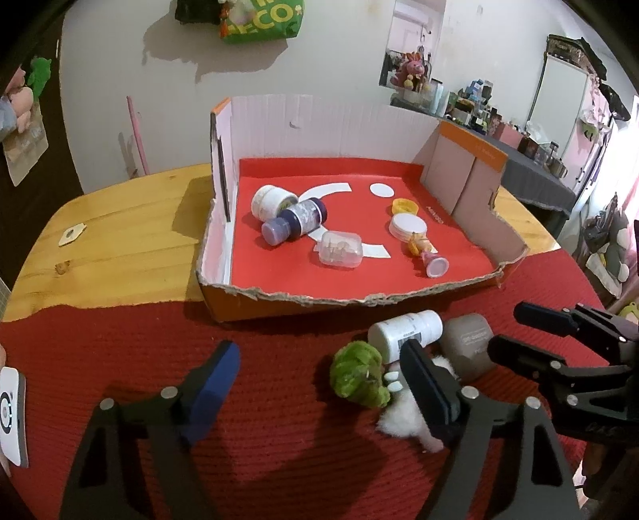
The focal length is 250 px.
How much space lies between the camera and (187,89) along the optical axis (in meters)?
0.802

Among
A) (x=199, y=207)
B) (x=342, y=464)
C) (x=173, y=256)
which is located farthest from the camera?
(x=199, y=207)

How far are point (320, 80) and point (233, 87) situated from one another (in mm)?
426

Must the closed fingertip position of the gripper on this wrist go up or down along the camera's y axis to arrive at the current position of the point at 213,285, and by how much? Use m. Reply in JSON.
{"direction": "up", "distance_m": 0.030}

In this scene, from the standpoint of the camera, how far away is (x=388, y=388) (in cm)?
13.5

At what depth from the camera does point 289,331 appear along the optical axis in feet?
0.548

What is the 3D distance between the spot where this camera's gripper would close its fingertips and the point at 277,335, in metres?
0.044

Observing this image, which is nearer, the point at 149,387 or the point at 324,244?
the point at 149,387

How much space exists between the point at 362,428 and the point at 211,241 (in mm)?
158

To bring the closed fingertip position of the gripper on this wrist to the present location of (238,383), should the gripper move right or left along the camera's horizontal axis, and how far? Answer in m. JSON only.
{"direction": "left", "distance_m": 0.051}

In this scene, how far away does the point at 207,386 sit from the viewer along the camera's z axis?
0.240ft

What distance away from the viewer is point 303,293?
18.4 centimetres

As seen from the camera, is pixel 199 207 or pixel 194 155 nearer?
pixel 199 207

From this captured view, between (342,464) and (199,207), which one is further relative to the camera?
(199,207)

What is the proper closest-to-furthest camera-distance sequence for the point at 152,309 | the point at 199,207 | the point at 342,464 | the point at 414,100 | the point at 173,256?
1. the point at 342,464
2. the point at 152,309
3. the point at 173,256
4. the point at 199,207
5. the point at 414,100

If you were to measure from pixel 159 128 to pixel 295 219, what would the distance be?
1.289 m

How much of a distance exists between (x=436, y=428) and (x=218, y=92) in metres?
1.354

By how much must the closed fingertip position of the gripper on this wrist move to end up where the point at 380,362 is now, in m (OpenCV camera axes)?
(0.036, 0.016, 0.005)

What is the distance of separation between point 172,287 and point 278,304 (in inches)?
4.49

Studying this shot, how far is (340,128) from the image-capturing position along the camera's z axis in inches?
10.65

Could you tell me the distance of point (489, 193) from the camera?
0.734ft

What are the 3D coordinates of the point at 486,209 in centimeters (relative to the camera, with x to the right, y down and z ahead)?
(19.6, -8.0, 23.3)

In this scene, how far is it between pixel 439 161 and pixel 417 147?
0.038m

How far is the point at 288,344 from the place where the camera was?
161 mm

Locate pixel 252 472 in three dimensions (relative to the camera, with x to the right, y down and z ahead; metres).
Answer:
(-0.038, 0.111, 0.103)

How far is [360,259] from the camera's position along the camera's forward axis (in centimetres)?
19.9

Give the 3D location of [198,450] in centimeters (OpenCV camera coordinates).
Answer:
(-7.2, 10.2, 10.4)
